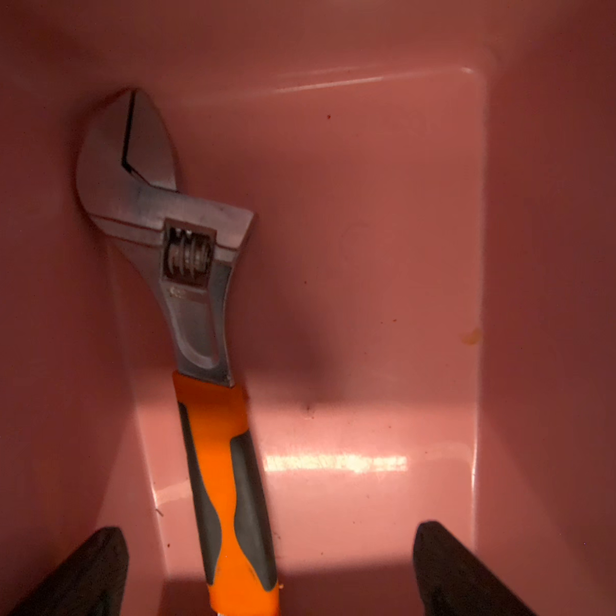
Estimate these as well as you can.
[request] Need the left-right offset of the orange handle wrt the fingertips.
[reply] 1.7 cm left
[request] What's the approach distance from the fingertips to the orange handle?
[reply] 2.4 cm
